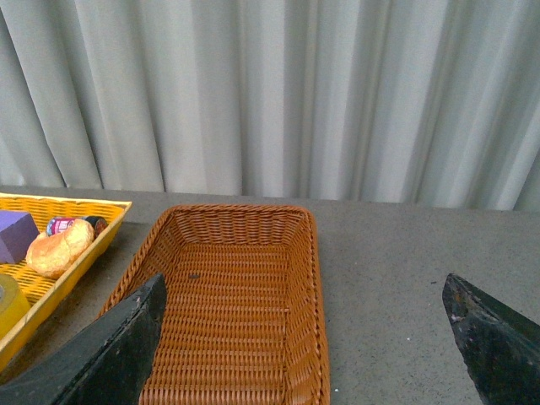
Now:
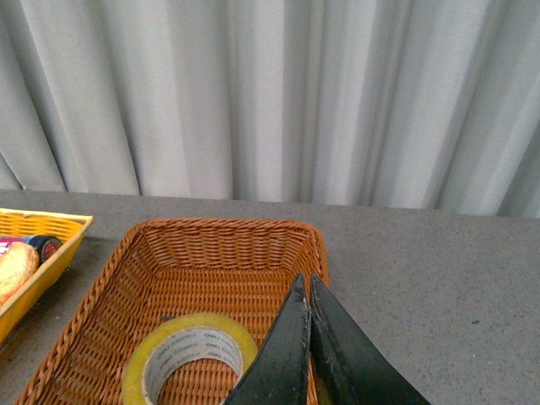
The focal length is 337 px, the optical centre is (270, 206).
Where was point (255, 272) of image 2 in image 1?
[261, 247]
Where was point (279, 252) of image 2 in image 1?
[280, 231]
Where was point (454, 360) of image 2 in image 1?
[413, 307]
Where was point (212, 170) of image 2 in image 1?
[225, 170]
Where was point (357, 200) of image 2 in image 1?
[346, 196]
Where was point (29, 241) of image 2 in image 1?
[86, 219]
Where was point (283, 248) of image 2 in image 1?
[284, 227]
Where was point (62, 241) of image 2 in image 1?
[108, 221]
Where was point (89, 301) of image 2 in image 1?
[138, 258]
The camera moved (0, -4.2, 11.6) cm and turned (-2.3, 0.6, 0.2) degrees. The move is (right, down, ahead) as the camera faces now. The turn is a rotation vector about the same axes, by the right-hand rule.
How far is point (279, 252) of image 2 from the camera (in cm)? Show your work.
In image 1: (280, 231)
Lens distortion: small
Without the rotation = (280, 231) rotated by (2.3, -0.6, -0.2) degrees = (277, 217)
Shift in y = 217 − 252 = -35 px
Pixels from centre = 217 − 206 = 11 px
Depth = (focal length × move down − pixels from centre × move ahead) / shift = (337 × (-4.2) − 11 × 11.6) / (-35) = (-1415.4 − 127.6) / (-35) = -1543 / (-35) = 44.1 cm
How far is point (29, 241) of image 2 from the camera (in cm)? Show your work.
In image 1: (86, 219)
Lens distortion: small
Without the rotation = (86, 219) rotated by (2.3, -0.6, -0.2) degrees = (82, 206)
Shift in x = 82 − 29 = 53 px
Pixels from centre = 82 − 270 = -188 px
Depth = (focal length × move right − pixels from centre × move ahead) / shift = (337 × 0 − (-188) × 11.6) / 53 = (0 − (-2180.8)) / 53 = 2180.8 / 53 = 41.1 cm
